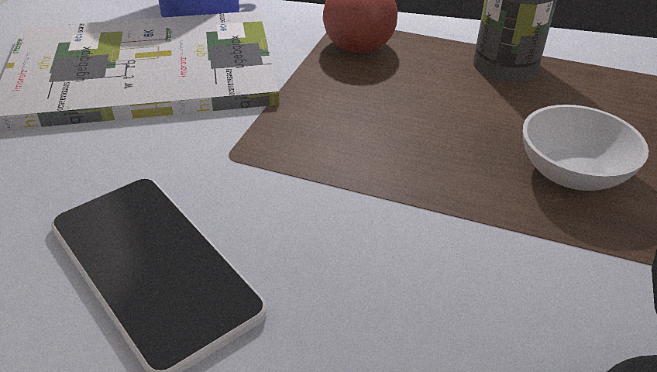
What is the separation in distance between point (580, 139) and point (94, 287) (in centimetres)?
36.7

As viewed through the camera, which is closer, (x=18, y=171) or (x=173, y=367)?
(x=173, y=367)

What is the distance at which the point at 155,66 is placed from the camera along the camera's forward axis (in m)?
0.548

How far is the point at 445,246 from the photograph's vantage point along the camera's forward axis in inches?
15.82

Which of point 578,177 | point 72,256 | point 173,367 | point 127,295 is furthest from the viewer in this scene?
point 578,177

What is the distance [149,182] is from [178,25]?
235 mm

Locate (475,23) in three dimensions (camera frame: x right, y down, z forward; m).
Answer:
(0.157, -0.173, 0.651)

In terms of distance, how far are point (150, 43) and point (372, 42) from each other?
0.211 m

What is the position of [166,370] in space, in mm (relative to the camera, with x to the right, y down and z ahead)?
(-85, 97, 321)

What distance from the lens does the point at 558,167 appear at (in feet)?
1.365

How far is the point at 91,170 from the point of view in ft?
1.501

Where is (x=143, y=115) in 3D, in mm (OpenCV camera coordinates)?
(-154, -58, 508)

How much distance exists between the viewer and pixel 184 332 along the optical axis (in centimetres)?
33.9

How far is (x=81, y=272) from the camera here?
1.223ft

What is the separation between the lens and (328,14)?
0.567 metres

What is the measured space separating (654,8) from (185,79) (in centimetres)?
73.8

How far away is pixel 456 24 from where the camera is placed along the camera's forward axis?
25.56 inches

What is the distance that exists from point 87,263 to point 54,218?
0.169 ft

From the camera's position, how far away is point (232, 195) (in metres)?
0.438

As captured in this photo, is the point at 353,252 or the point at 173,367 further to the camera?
the point at 353,252

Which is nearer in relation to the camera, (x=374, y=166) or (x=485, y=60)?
(x=374, y=166)

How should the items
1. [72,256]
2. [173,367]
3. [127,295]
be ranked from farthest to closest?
[72,256] > [127,295] > [173,367]

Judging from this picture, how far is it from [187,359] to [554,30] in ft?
1.680
